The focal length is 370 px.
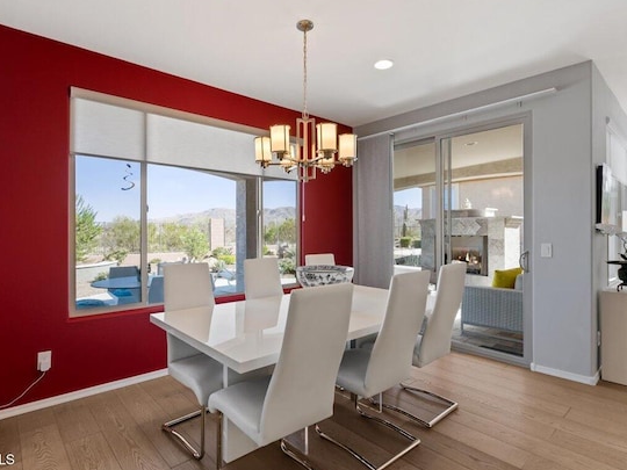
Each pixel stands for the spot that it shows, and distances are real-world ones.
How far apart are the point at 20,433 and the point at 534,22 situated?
13.9 ft

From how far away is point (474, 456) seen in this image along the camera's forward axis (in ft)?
6.75

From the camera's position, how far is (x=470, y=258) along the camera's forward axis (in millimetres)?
3927

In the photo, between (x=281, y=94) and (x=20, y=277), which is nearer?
(x=20, y=277)

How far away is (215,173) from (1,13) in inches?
74.3

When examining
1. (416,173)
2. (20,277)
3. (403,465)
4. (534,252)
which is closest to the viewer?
(403,465)

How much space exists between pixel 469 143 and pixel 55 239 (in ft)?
12.7

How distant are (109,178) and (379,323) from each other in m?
2.45

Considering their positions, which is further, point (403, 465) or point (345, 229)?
point (345, 229)

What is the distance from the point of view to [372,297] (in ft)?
9.25

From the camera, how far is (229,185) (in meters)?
3.79

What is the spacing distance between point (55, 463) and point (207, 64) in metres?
2.93

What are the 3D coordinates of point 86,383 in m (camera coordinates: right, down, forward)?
(-1.74, 1.14, 2.75)

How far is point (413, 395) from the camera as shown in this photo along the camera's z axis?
2808 millimetres

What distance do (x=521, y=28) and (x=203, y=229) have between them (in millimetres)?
3035

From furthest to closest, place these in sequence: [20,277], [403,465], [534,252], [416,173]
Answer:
[416,173]
[534,252]
[20,277]
[403,465]

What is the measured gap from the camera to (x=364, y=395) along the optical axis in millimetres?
1941

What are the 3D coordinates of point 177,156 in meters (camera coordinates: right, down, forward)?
(-1.24, -0.72, 3.28)

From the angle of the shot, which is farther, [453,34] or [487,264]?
[487,264]

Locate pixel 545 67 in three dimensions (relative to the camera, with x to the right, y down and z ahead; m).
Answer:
(1.97, -1.43, 3.19)

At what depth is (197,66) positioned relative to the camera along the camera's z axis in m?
3.07

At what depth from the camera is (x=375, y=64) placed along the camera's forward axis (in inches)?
122

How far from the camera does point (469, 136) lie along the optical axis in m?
3.87
